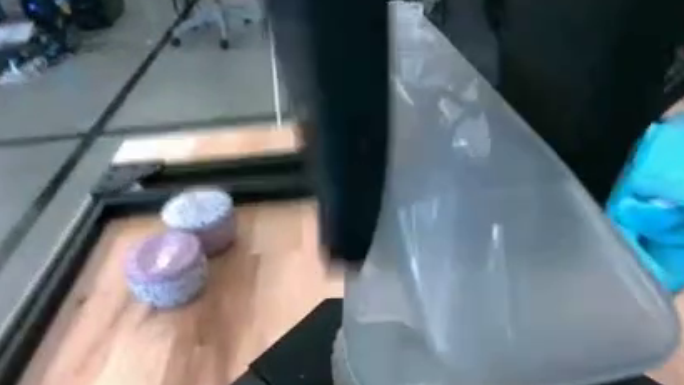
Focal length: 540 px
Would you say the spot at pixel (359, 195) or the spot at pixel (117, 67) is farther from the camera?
the spot at pixel (117, 67)
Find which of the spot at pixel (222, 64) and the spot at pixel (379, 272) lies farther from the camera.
the spot at pixel (222, 64)
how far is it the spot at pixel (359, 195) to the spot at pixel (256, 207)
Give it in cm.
49.8 cm
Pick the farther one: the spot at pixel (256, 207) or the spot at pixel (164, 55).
the spot at pixel (164, 55)
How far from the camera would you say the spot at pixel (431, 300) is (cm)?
6.1 cm
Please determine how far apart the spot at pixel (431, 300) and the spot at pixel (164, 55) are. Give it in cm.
389.1 cm
